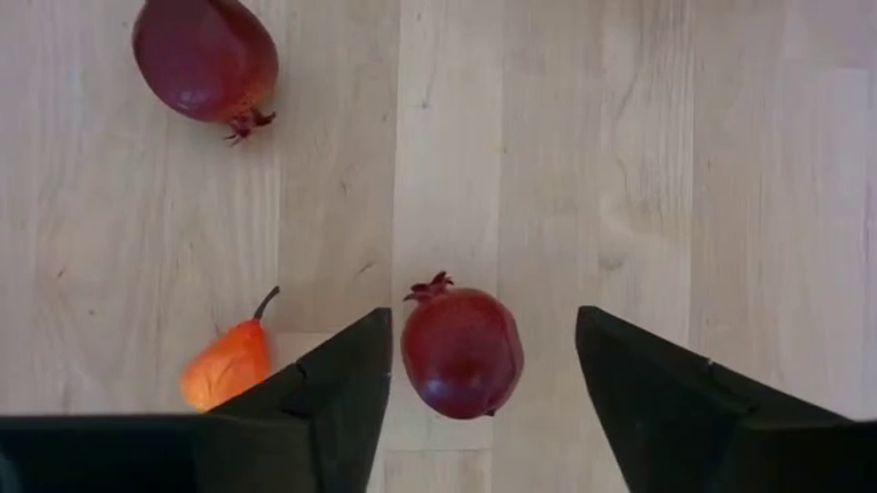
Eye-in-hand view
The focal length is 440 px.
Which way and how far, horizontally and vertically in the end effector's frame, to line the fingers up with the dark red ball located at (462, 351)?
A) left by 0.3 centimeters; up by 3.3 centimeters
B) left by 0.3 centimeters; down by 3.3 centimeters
B
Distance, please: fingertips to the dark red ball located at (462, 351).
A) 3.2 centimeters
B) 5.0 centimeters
B
